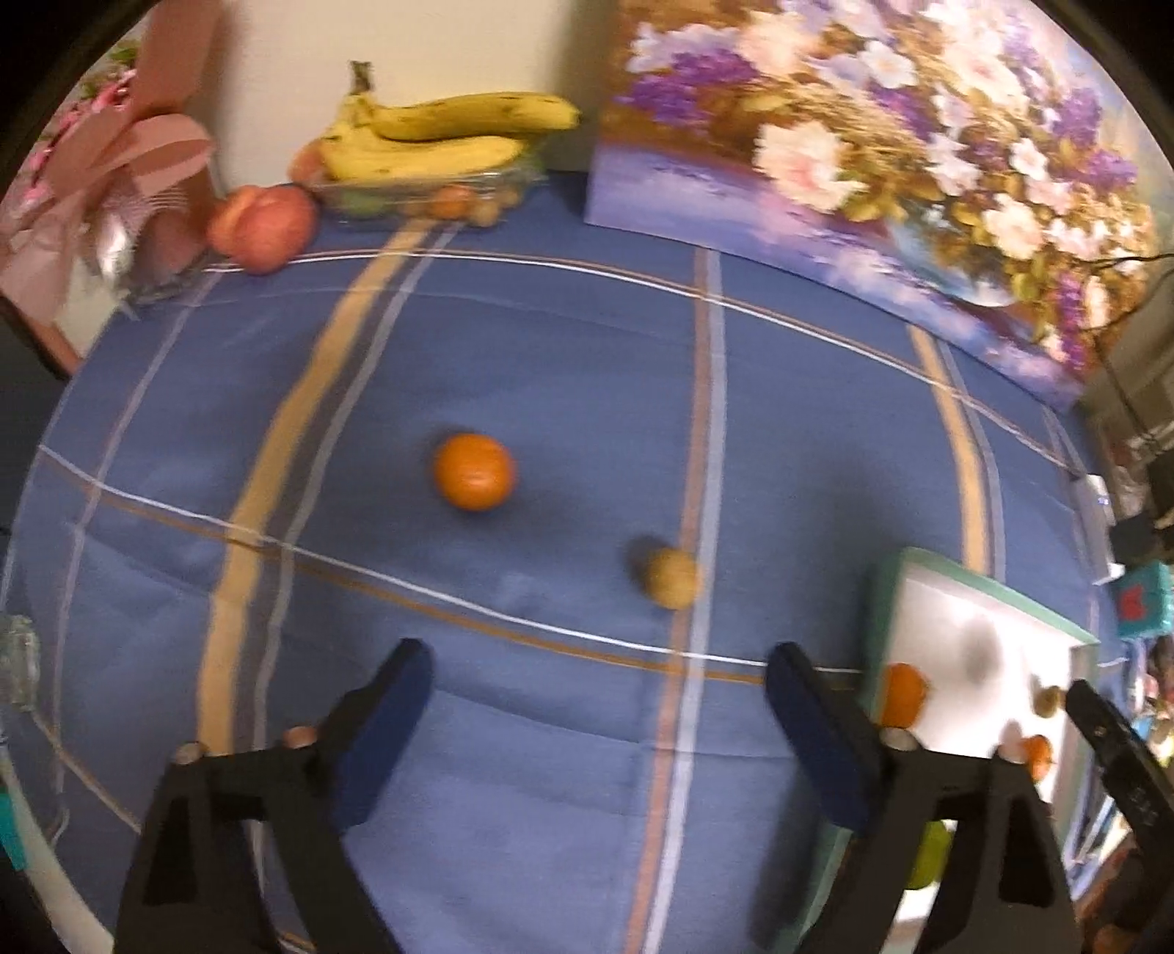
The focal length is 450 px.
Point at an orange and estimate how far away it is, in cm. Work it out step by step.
Pixel: (474, 470)
Endpoints: (432, 465), (516, 479)
Size in the image = sqrt((516 - 432)**2 + (479 - 465)**2) = 85 px
Physical size ~ 3.8 cm
Distance from the camera = focal length * physical size / size in the image = 450 * 3.8 / 85 = 20.1 cm
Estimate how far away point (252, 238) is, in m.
0.219
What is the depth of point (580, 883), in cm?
14.9
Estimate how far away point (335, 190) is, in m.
0.235
